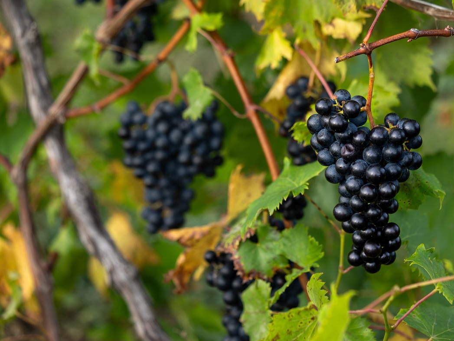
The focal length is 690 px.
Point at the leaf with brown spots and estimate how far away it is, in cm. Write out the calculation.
Position in the image: (192, 253)
Endpoints: (175, 291), (213, 223)
Span in the image = √((213 − 175)² + (291 − 223)²) = 78 px
Physical span ≈ 9.0 cm
Depth = focal length × physical span ÷ span in the image = 690 × 9.0 ÷ 78 = 79.6 cm
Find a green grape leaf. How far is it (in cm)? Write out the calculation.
Position in the image: (282, 190)
Endpoints: (241, 231), (317, 161)
Span in the image = √((317 − 241)² + (231 − 161)²) = 103 px
Physical span ≈ 10.0 cm
Depth = focal length × physical span ÷ span in the image = 690 × 10.0 ÷ 103 = 67.0 cm
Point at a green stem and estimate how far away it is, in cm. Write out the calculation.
Position in the image: (341, 260)
Endpoints: (336, 292), (343, 232)
Span in the image = √((343 − 336)² + (292 − 232)²) = 60 px
Physical span ≈ 5.9 cm
Depth = focal length × physical span ÷ span in the image = 690 × 5.9 ÷ 60 = 67.9 cm
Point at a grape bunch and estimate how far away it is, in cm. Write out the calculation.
Position in the image: (364, 172)
Endpoints: (347, 91), (380, 268)
Span in the image = √((380 − 347)² + (268 − 91)²) = 180 px
Physical span ≈ 15.3 cm
Depth = focal length × physical span ÷ span in the image = 690 × 15.3 ÷ 180 = 58.6 cm
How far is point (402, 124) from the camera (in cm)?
58.5
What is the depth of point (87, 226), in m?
0.963
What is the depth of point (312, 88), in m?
0.803
